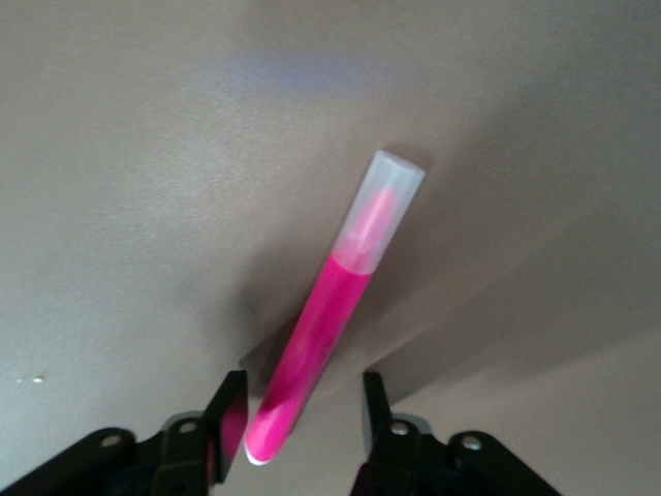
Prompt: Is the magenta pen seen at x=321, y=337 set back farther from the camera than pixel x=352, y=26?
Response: Yes

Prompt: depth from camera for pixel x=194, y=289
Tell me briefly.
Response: The depth of pixel x=194, y=289 is 14.5 cm.

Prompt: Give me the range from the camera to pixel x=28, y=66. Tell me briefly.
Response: The distance between the lens and pixel x=28, y=66 is 12.0 cm.

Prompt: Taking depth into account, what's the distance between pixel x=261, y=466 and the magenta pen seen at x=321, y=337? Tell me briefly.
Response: The distance from pixel x=261, y=466 to the magenta pen seen at x=321, y=337 is 8.1 cm.

